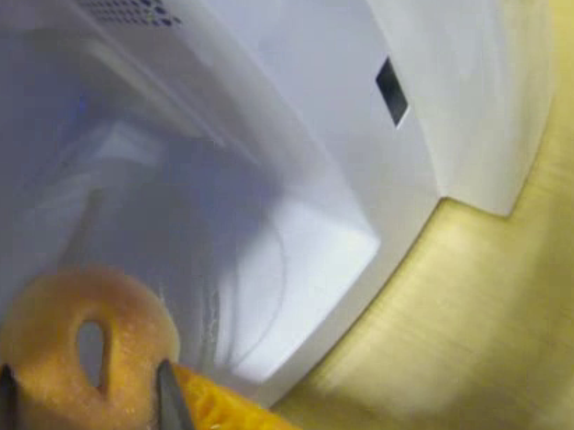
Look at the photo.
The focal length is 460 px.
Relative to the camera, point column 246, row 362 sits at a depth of 15.9 cm.
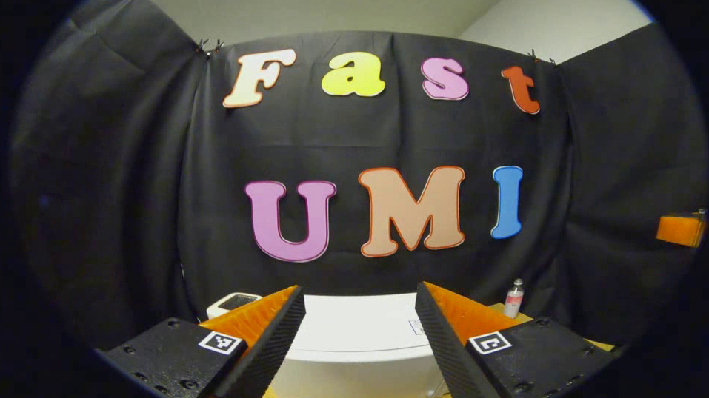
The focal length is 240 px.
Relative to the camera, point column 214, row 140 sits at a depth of 71.5 cm.
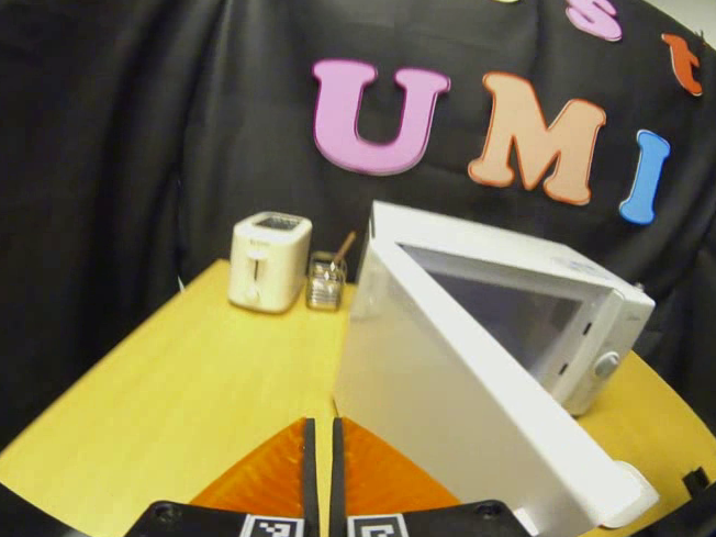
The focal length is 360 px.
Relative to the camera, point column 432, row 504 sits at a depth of 7.8 cm.
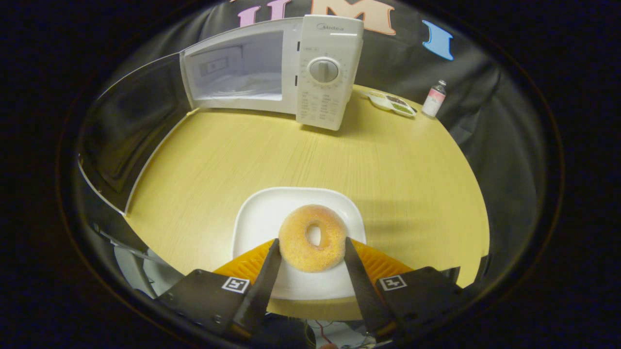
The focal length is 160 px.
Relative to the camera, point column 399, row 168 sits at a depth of 24.4 cm.
